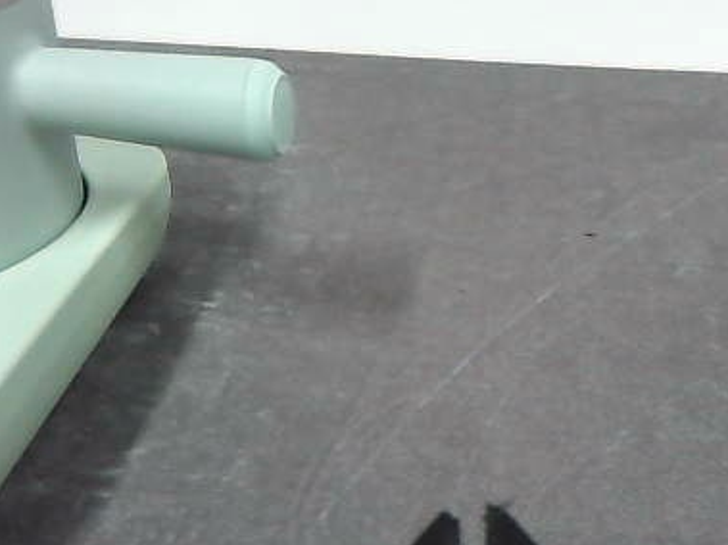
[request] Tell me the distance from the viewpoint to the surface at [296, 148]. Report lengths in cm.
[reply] About 53.8 centimetres
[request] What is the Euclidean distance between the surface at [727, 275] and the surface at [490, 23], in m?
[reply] About 0.349 metres
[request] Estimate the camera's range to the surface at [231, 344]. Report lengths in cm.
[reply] About 36.0 centimetres
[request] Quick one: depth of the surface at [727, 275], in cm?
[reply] About 40.4 centimetres
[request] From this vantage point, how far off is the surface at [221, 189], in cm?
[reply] About 48.8 centimetres
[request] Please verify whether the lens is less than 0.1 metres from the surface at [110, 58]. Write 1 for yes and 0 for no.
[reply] 0
